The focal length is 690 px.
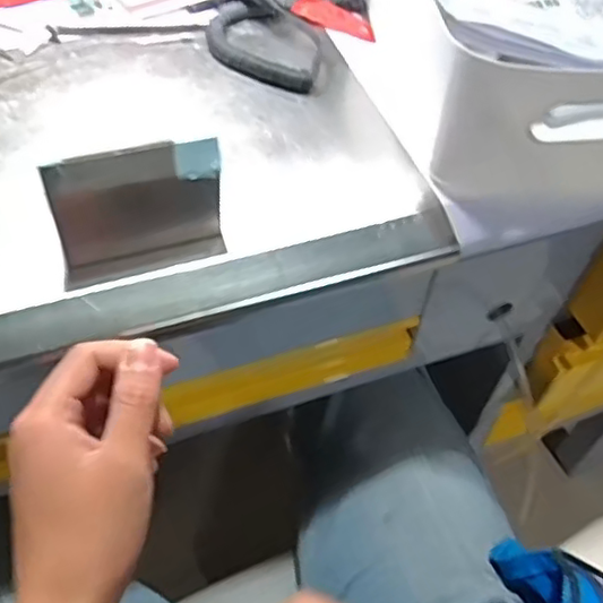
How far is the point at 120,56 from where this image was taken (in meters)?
0.561

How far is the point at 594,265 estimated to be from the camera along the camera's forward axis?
1.987 ft

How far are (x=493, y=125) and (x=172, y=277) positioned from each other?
8.46 inches

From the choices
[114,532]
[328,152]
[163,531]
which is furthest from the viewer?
[163,531]

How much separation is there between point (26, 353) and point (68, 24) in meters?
0.319

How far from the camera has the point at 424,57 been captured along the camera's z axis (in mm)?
530

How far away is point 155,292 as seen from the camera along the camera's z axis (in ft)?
1.396

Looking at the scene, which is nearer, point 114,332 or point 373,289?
point 114,332

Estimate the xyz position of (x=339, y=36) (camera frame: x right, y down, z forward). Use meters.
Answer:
(0.034, -0.232, 0.595)

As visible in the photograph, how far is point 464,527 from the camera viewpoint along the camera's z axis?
58.1 centimetres

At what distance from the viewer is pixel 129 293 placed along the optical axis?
421 millimetres

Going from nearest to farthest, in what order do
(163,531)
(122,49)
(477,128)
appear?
(477,128)
(122,49)
(163,531)

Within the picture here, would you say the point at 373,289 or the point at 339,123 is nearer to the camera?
the point at 339,123

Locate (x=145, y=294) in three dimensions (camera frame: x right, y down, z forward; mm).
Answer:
(-95, -5, 424)

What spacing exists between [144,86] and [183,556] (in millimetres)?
780

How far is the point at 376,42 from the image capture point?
572 millimetres

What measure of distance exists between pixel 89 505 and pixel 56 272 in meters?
0.168

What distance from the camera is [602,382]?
1326 millimetres

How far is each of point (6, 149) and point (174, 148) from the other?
16.9 centimetres

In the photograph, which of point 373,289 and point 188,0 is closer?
point 188,0

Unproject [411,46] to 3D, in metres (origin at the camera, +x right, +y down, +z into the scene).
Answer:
(0.088, -0.204, 0.544)

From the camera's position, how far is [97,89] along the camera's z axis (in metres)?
0.530
